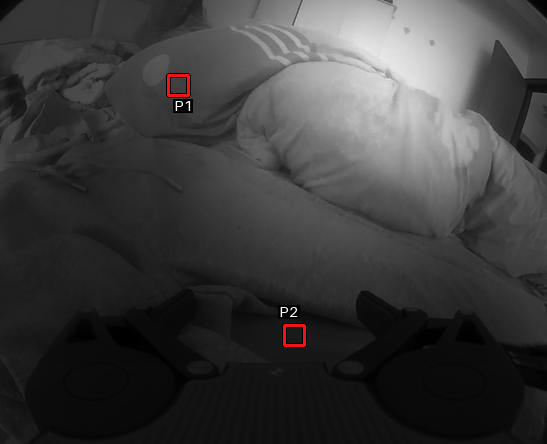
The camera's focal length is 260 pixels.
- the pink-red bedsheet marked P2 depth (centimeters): 16.3
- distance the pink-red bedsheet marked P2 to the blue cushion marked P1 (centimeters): 35.7
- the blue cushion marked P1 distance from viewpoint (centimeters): 31.1
